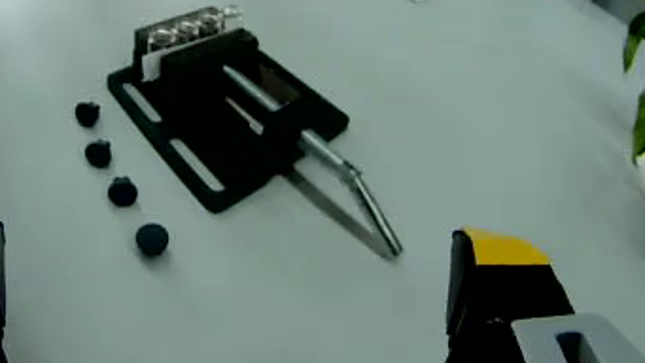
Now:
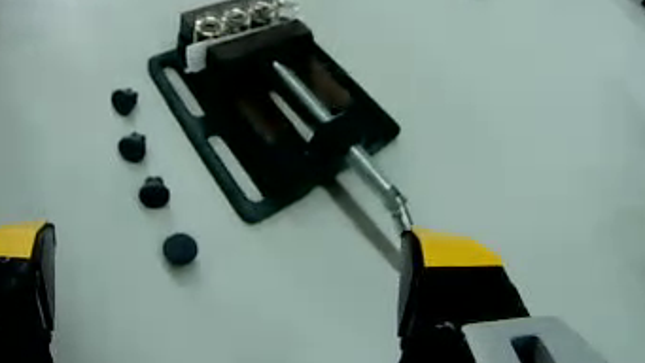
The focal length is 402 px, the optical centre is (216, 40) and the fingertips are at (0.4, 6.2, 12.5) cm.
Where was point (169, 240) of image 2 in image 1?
[141, 230]
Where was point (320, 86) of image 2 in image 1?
[270, 85]
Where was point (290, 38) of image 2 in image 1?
[237, 44]
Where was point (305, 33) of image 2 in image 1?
[251, 39]
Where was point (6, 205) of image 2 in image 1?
out of view
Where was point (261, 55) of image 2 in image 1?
[212, 60]
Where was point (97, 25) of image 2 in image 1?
[57, 45]
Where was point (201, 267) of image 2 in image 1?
[173, 256]
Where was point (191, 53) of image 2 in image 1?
[147, 63]
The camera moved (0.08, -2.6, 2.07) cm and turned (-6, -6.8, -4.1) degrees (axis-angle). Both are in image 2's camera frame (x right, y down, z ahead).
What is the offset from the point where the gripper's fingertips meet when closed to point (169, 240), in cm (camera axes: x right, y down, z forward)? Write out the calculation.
Same point in image 1: (141, 230)
Lens distortion: noticeable, but triangulation still works here
With the camera's turn undone = (141, 230) rotated by (6, 6.8, 4.1) degrees = (180, 174)
Shift in y = 174 - 240 = -66 px
Pixels from centre = 174 - 40 = 134 px
Depth = (focal length * move down - pixels from centre * move ahead) / shift = (402 * (-2.6) - 134 * 2.07) / (-66) = (-1045.2 - 277.38) / (-66) = -1322.58 / (-66) = 20.0 cm
Right of the camera ≈ -2.6 cm
Down from the camera ≈ 10.9 cm
Offset = (right, down, depth) - fingertips = (-2.6, 10.9, 20.0) - (0.4, 6.2, 12.5) = (-3.0, 4.7, 7.5) cm
Is that point where the fingertips would close? no
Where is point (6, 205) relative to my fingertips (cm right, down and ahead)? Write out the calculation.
Same point in image 1: out of view, so can't triangulate
Depth by eye ≈ 21.1 cm
Right of the camera ≈ -13.1 cm
Down from the camera ≈ 10.3 cm
Offset = (right, down, depth) - fingertips = (-13.1, 10.3, 21.1) - (0.4, 6.2, 12.5) = (-13.5, 4.1, 8.6) cm
Is that point where the fingertips would close? no
